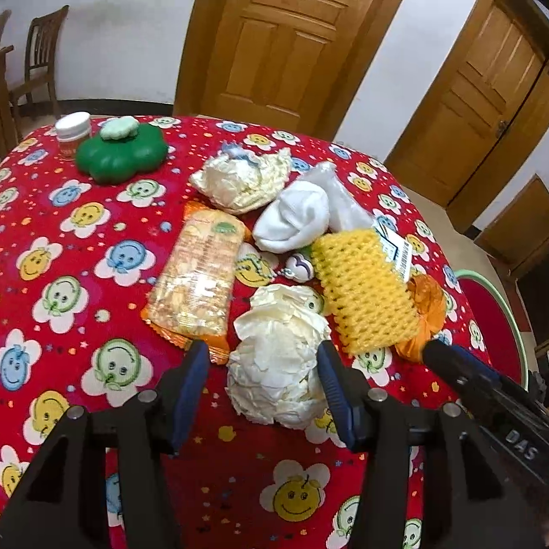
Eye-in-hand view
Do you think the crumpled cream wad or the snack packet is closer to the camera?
the crumpled cream wad
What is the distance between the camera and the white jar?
around 16.8 cm
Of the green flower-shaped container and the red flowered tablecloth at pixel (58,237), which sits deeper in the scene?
the green flower-shaped container
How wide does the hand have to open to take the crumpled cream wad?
around 3.8 cm
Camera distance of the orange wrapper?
around 16.9 cm
